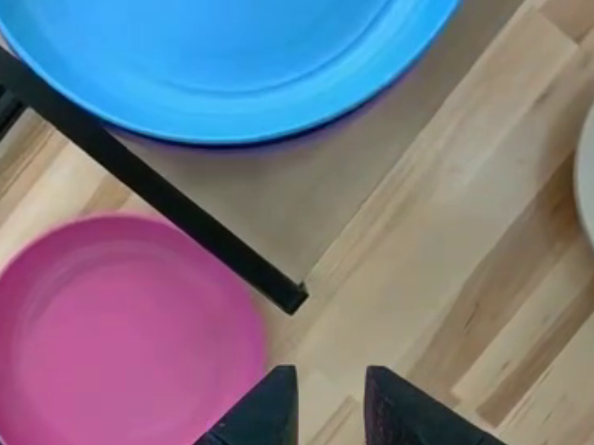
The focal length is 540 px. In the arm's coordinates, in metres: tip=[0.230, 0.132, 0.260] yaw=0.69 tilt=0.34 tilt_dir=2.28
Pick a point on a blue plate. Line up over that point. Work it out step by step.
Blue plate: at (203, 70)
Where the gripper would land: (306, 322)
Error right in the image ≈ -0.045 m
Error up in the image ≈ 0.110 m
Image right, in the arm's axes = (cos(yaw), sin(yaw)) = (cos(0.69), sin(0.69)) = (0.771, 0.637)
Image up, in the arm's axes = (-sin(yaw), cos(yaw)) = (-0.637, 0.771)
Move = error right × image right + error up × image up = -0.045 × (0.771, 0.637) + 0.110 × (-0.637, 0.771) = (-0.105, 0.056) m
New position = tip + move = (0.230, 0.132) + (-0.105, 0.056) = (0.125, 0.188) m
Distance to move = √((-0.105)² + 0.056²) = 0.119 m
Lined up to begin with (within 0.02 m)? 0.119 ≥ 0.02, so no
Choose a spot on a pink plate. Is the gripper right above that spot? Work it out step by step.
Pink plate: at (117, 350)
Where the gripper would land: (306, 322)
Error right in the image ≈ -0.135 m
Error up in the image ≈ -0.019 m
Image right, in the arm's axes = (cos(yaw), sin(yaw)) = (cos(0.69), sin(0.69)) = (0.771, 0.637)
Image up, in the arm's axes = (-sin(yaw), cos(yaw)) = (-0.637, 0.771)
Move = error right × image right + error up × image up = -0.135 × (0.771, 0.637) + (-0.019) × (-0.637, 0.771) = (-0.092, -0.101) m
New position = tip + move = (0.230, 0.132) + (-0.092, -0.101) = (0.138, 0.031) m
Distance to move = √((-0.092)² + (-0.101)²) = 0.137 m
Lined up (within 0.02 m)? 0.137 ≥ 0.02, so no
